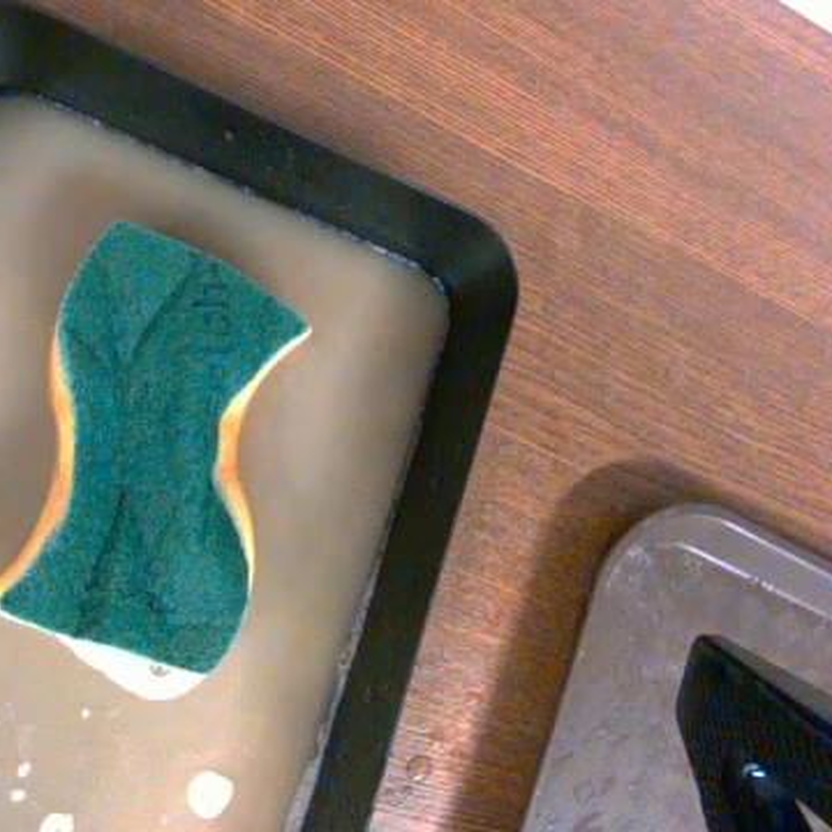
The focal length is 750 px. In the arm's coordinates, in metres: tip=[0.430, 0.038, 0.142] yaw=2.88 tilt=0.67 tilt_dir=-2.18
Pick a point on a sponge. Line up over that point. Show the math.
Sponge: pixel (149, 454)
Where the gripper would land: (198, 609)
Error right in the image ≈ -0.016 m
Error up in the image ≈ 0.043 m
Image right, in the arm's axes = (cos(yaw), sin(yaw)) = (cos(2.88), sin(2.88)) = (-0.966, 0.259)
Image up, in the arm's axes = (-sin(yaw), cos(yaw)) = (-0.259, -0.966)
Move = error right × image right + error up × image up = -0.016 × (-0.966, 0.259) + 0.043 × (-0.259, -0.966) = (0.004, -0.046) m
Target = tip + move = (0.430, 0.038) + (0.004, -0.046) = (0.434, -0.008) m
Distance to move = √(0.004² + (-0.046)²) = 0.046 m
Lined up before moving (within 0.02 m)? 0.046 ≥ 0.02, so no
